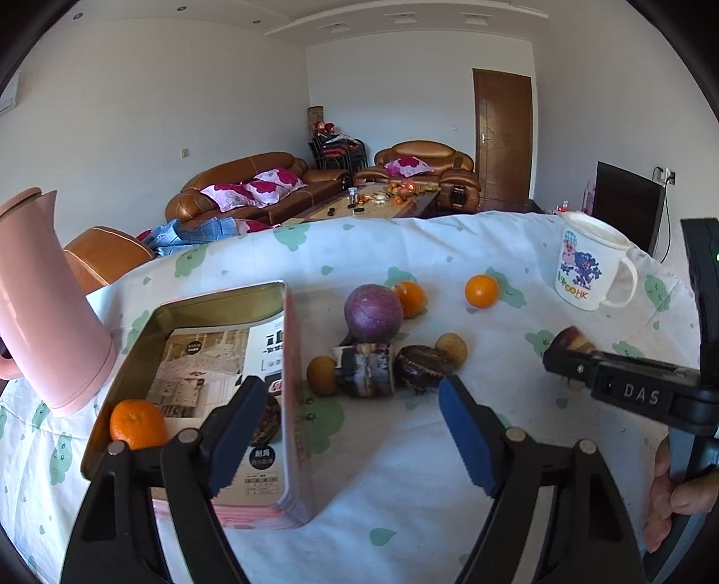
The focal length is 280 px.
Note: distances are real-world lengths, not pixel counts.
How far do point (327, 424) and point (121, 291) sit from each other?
1.103 feet

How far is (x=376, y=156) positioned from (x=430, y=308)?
3.928 meters

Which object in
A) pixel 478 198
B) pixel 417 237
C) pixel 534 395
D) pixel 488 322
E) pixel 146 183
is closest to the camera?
pixel 534 395

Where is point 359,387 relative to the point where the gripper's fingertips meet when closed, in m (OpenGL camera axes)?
(0.006, -0.019, -0.050)

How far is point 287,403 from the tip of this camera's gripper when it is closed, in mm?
44

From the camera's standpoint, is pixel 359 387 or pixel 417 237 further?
pixel 417 237

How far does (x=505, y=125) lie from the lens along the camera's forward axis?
291.1 centimetres

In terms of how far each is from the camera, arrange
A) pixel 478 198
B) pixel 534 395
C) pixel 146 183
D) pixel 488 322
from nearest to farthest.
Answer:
pixel 534 395 < pixel 488 322 < pixel 146 183 < pixel 478 198

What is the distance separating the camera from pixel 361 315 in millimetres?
217

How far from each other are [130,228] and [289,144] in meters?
2.586

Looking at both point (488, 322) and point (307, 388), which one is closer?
point (307, 388)

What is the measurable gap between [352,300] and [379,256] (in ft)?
0.339

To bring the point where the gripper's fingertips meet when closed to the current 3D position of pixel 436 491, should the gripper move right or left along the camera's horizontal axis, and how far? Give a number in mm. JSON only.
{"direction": "right", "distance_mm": 50}

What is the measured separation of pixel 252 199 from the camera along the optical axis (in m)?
2.196

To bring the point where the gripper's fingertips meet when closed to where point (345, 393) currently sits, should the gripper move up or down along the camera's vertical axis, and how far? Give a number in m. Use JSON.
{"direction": "down", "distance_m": 0.026}

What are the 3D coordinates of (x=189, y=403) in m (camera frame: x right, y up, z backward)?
(-0.135, -0.080, -0.191)

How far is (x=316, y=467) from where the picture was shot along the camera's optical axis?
0.498 ft

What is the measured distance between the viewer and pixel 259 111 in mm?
2763

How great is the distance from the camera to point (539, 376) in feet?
0.606

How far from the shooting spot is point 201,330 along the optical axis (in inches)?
10.46

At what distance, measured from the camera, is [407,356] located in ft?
0.610

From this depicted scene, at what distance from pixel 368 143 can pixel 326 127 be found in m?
0.719

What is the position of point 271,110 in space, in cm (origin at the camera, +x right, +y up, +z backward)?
(-109.9, 269.7, -293.8)

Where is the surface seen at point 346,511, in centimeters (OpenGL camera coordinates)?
(-0.3, -11.6, -12.6)

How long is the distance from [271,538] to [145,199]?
2.726 metres

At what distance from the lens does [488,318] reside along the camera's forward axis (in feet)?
0.834
